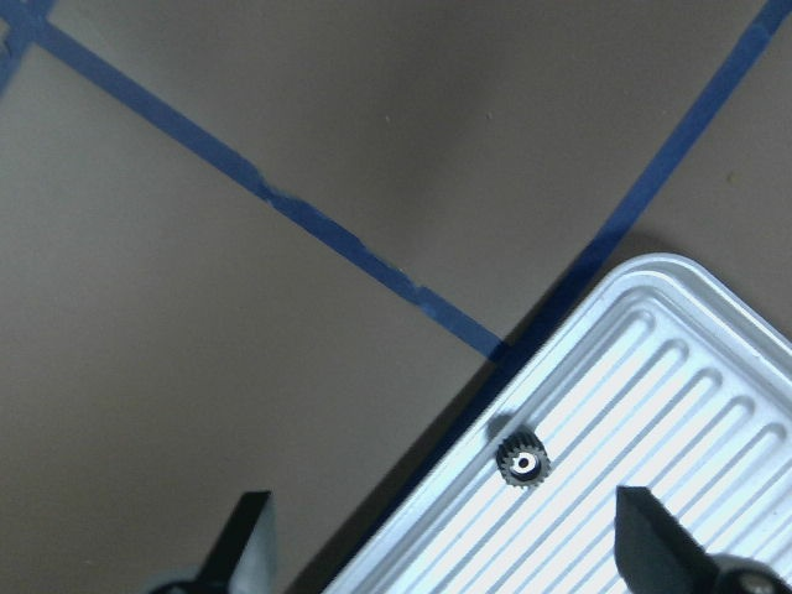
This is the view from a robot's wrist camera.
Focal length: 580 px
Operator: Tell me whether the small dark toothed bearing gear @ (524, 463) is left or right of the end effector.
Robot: Right!
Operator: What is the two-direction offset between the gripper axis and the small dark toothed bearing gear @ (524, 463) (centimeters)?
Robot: It's 4.1 centimeters to the right and 2.1 centimeters down.
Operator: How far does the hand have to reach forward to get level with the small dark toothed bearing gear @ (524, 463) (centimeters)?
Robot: I'd say 8.0 centimeters.
